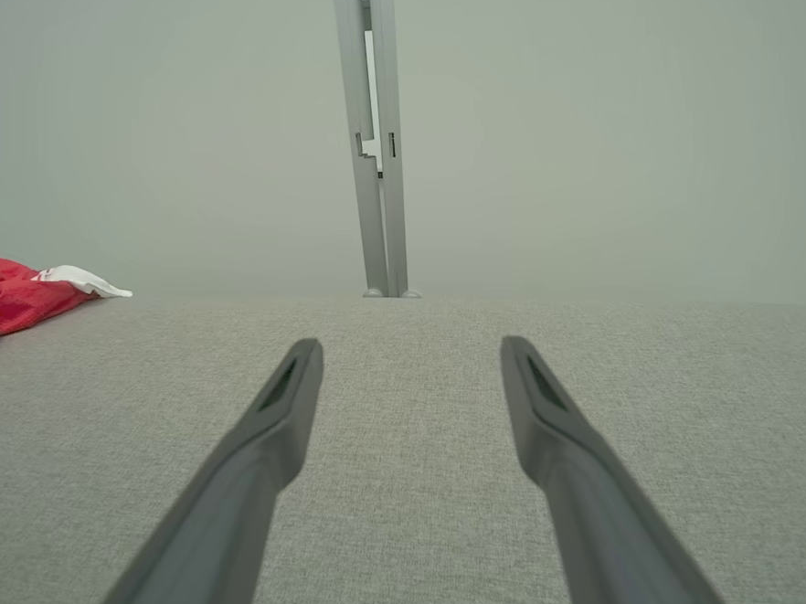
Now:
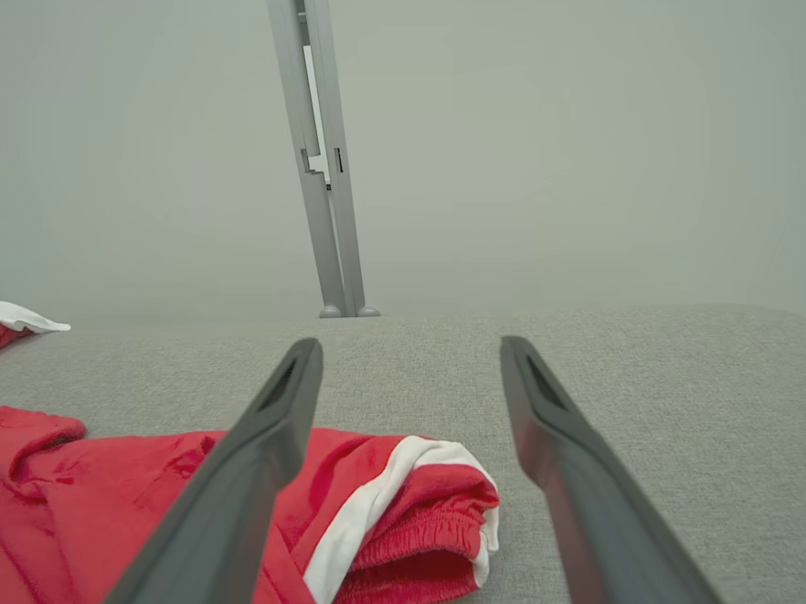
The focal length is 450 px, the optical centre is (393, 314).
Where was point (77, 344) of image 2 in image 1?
[143, 308]
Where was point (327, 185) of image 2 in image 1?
[378, 168]
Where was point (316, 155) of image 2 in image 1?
[370, 140]
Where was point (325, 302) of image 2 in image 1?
[369, 283]
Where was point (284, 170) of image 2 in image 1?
[337, 153]
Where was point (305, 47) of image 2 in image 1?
[367, 33]
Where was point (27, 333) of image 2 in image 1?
[95, 296]
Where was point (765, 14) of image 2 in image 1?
out of view
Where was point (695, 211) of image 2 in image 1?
[752, 210]
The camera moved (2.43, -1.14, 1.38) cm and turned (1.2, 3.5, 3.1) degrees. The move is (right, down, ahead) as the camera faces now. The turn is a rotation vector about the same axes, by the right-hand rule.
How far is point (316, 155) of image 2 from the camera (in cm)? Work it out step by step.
Match in image 1: (370, 140)
Lens distortion: small
Without the rotation = (370, 140) rotated by (-1.2, -3.5, -3.1) degrees = (333, 152)
Parallax in x = 333 - 316 = 17 px
Pixels from centre = 333 - 393 = -60 px
Depth = (focal length * move right - pixels from centre * move ahead) / parallax = (450 * 2.43 - (-60) * 1.38) / 17 = (1093.5 - (-82.8)) / 17 = 1176.3 / 17 = 69.2 cm
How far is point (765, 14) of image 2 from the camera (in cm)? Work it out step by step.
Match in image 1: out of view, so can't triangulate
Depth by eye ~ 54.3 cm
